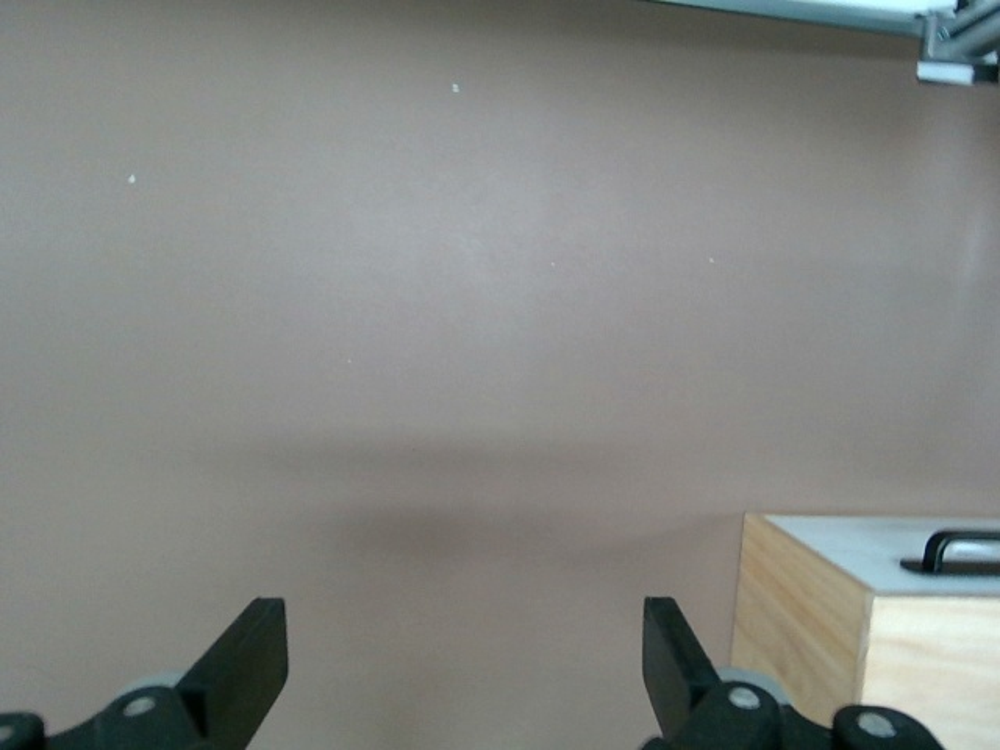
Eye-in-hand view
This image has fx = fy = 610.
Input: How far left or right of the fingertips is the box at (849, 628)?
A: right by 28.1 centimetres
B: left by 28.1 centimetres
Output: A: right by 28.1 centimetres
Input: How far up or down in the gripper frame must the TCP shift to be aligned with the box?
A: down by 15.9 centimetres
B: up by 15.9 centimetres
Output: A: down by 15.9 centimetres
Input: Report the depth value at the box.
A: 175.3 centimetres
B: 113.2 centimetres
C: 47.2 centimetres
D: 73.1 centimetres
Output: C: 47.2 centimetres
